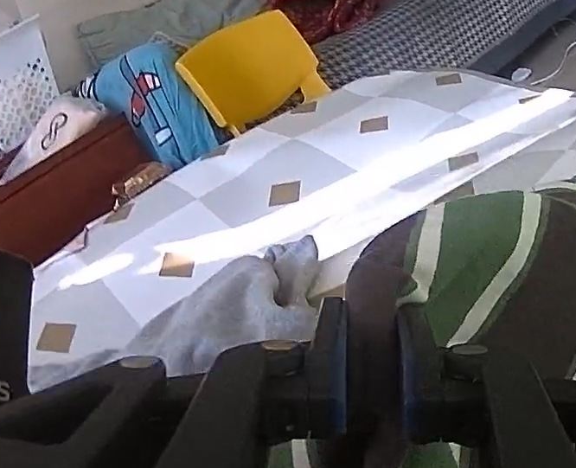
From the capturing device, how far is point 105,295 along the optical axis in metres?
0.800

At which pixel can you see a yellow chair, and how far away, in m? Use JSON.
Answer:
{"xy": [247, 66], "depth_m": 1.175}

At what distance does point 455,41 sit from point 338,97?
0.636 m

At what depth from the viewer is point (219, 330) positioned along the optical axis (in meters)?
0.499

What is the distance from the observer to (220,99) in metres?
1.122

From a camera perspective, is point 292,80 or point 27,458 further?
point 292,80

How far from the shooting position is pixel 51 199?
105.4 cm

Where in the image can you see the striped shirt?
(560, 282)

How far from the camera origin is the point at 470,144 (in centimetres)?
90.1

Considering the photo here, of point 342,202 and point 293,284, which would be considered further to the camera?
point 342,202

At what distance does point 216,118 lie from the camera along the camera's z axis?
1113 millimetres

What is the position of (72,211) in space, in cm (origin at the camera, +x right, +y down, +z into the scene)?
(-37.3, -3.2, 107.2)

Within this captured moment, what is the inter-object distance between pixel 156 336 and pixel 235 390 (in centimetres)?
48.0

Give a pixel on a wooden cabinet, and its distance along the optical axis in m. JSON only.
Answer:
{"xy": [41, 186], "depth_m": 1.050}

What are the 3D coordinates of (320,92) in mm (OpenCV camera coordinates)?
(62, -278, 1249)

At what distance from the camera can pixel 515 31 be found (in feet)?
5.809

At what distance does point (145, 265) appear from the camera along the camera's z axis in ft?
2.740

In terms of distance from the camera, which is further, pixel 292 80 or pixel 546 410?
pixel 292 80

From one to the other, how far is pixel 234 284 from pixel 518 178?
0.965 ft
